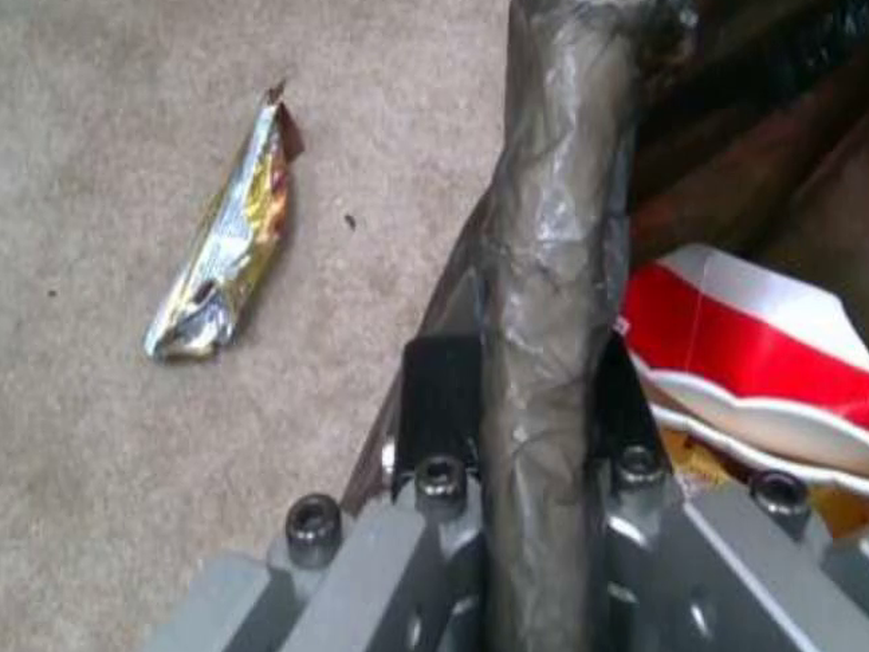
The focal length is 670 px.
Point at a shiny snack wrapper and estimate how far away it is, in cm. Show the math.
Location: (243, 226)
Opposite edges: (179, 357), (294, 122)
Size in pixels = √((294 - 179)² + (357 - 122)²) = 262 px
Actual size ≈ 18.9 cm
Distance from the camera = focal length × actual size / size in pixels = 670 × 18.9 / 262 = 48.3 cm
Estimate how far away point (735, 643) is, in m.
0.081
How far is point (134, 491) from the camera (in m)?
0.404
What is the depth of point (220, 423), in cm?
43.2
